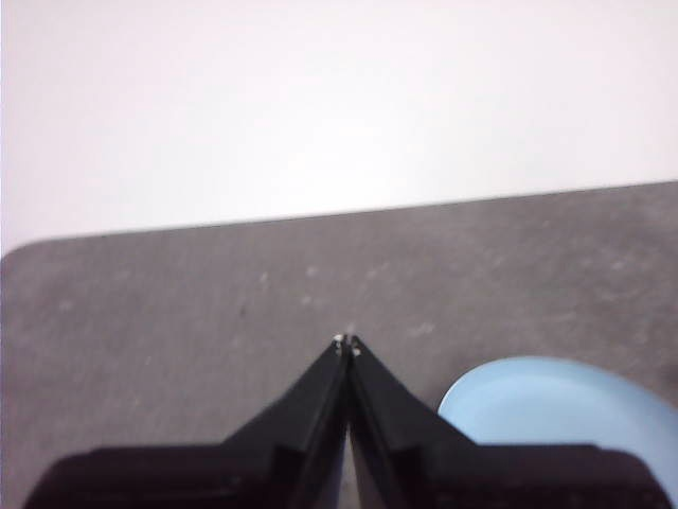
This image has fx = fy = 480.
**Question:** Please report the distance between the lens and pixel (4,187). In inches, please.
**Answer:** 28 inches.

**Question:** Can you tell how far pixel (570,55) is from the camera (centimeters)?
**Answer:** 80 centimeters.

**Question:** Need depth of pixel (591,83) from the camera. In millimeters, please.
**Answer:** 830 millimeters.

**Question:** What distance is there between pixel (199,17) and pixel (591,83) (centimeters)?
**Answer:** 64 centimeters.

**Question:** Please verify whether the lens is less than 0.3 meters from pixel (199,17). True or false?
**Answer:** False.

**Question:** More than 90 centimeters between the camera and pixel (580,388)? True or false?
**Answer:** False.

